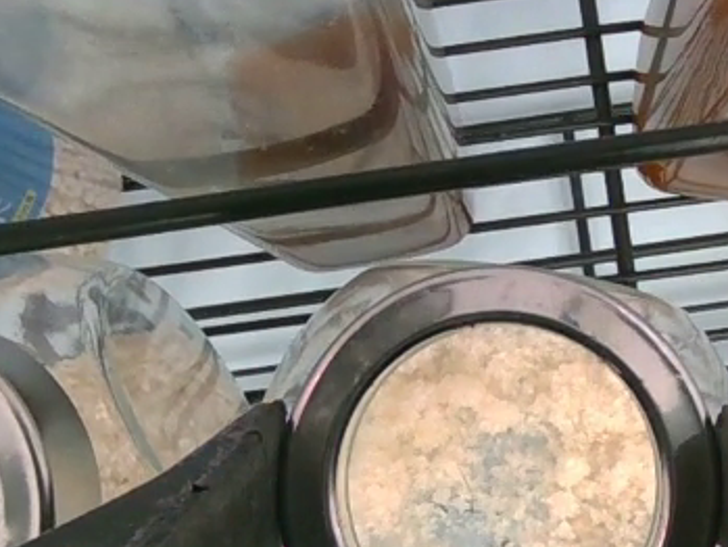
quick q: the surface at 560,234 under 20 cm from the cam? No
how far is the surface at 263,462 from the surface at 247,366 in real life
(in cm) About 26.8 cm
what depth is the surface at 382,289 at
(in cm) About 14.1 cm
